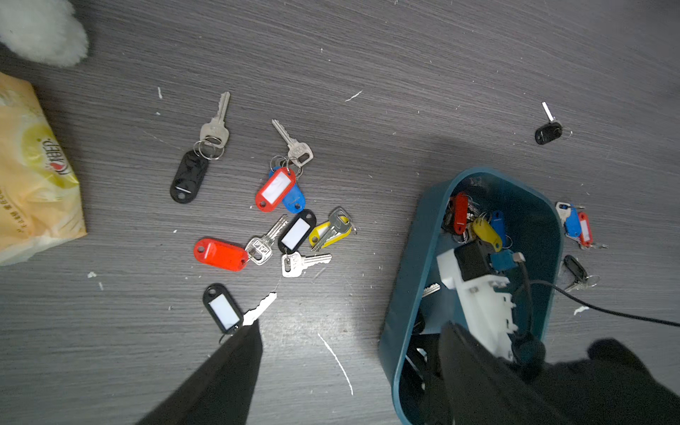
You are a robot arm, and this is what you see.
Looking at the yellow tag at (480, 231) and the red-tagged key at (279, 183), the one closer to the robot's fingers is the red-tagged key.
For the fingertips to be even with the black tag at (192, 170), the arm must advance 15 cm.
To face the black tag at (192, 170) head-on, the hand should translate 14 cm left and 2 cm up.
